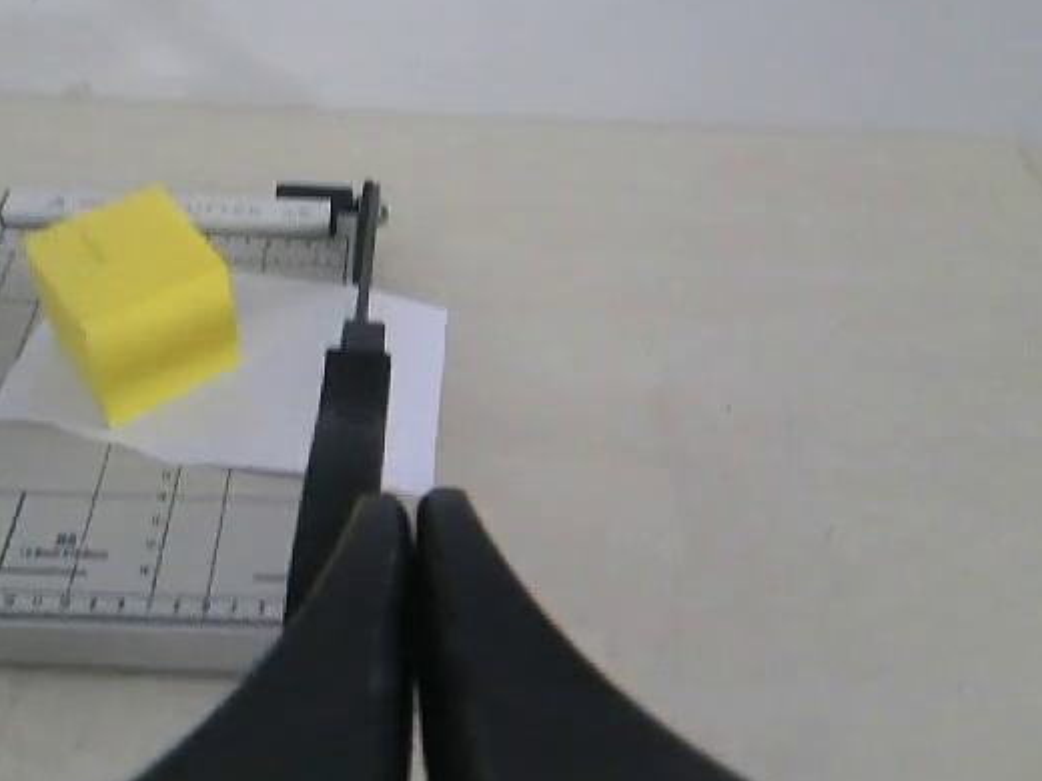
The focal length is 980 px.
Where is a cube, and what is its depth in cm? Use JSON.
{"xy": [139, 297], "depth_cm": 37.8}
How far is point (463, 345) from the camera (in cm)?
49.1
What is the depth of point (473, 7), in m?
0.56
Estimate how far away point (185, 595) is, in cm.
35.7
